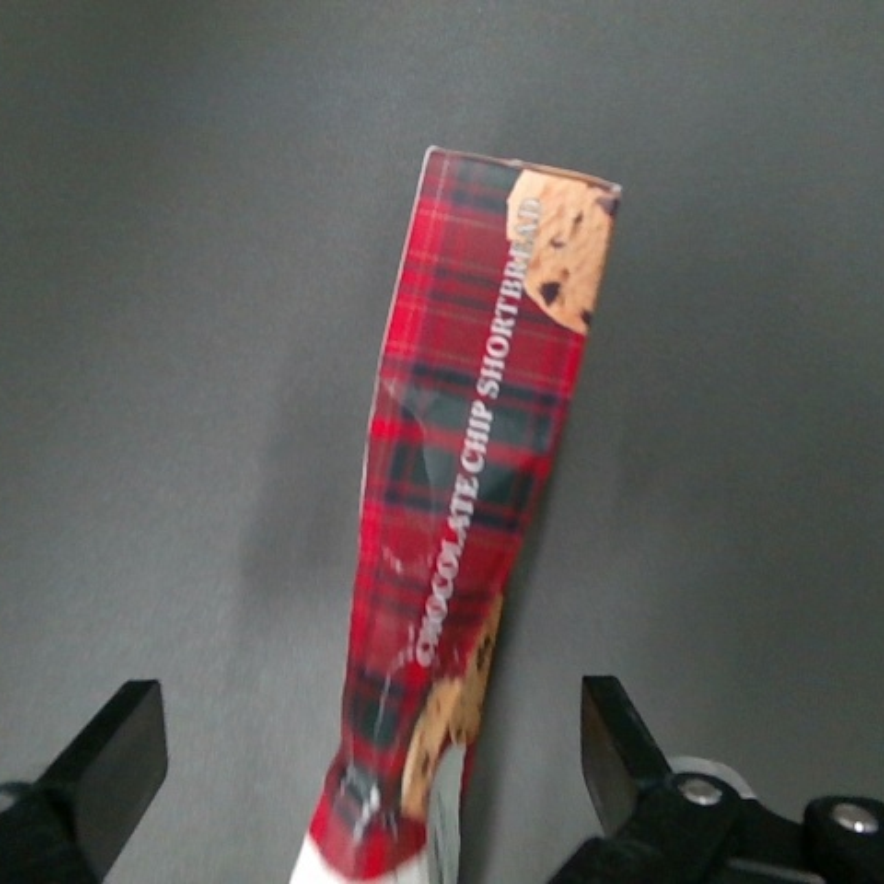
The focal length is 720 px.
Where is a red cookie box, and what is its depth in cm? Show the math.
Pixel: (468, 535)
Edge pixels: (360, 511), (520, 547)
Apparent span = √((520 - 360)² + (547 - 511)²) = 164 px
True span ≈ 3.1 cm
Distance from the camera = focal length × true span / apparent span = 720 × 3.1 / 164 = 13.6 cm
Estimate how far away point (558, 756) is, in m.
0.20
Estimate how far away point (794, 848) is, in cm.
9.7
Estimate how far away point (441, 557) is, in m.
0.13
